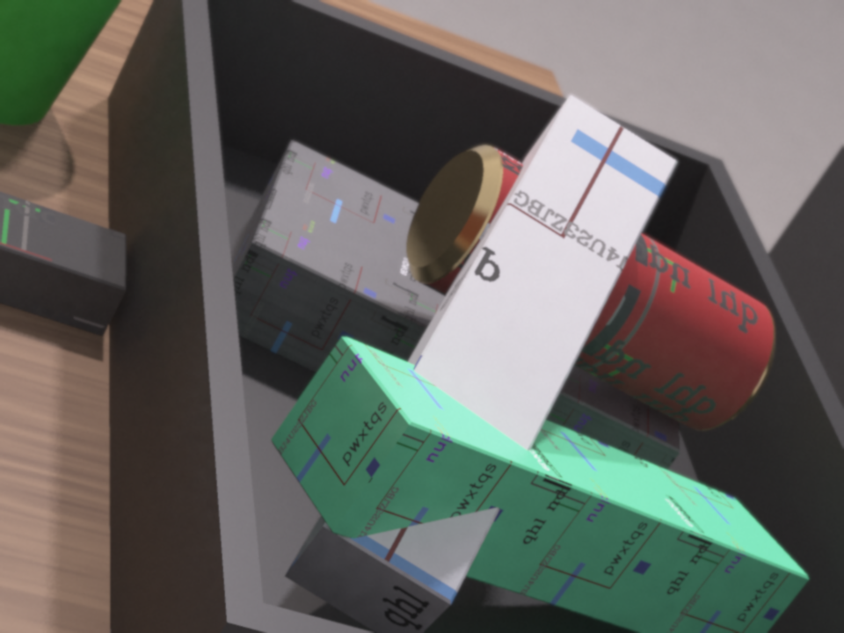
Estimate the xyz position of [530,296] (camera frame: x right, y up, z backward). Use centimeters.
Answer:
(3.4, 0.6, -61.8)

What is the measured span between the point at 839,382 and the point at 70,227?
21.37 inches

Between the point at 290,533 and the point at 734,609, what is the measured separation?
151 mm

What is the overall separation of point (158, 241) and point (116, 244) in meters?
0.035

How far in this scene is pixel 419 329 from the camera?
2.318 ft

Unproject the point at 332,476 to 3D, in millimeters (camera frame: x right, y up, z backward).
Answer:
(-25, -46, -563)

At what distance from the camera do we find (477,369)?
60.0cm

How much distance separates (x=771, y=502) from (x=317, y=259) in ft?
0.633

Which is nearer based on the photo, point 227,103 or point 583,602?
point 583,602

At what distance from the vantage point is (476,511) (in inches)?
22.71

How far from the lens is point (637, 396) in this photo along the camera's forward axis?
0.713 m

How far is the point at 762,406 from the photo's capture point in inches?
30.06

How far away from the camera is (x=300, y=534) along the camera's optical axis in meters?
0.640

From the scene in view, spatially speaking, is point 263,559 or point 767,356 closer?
point 263,559

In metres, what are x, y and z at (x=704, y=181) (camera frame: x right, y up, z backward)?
(0.124, 0.059, -0.862)

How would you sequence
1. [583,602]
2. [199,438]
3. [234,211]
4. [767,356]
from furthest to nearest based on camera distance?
[234,211]
[767,356]
[583,602]
[199,438]

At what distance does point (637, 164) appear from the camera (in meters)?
0.657

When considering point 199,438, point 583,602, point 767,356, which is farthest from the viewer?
point 767,356

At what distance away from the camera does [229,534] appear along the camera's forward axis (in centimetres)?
50.4

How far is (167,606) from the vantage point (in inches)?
20.66

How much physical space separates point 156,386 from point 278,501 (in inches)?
2.68

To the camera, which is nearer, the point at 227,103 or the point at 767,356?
the point at 767,356

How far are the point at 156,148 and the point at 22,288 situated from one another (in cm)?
7.6
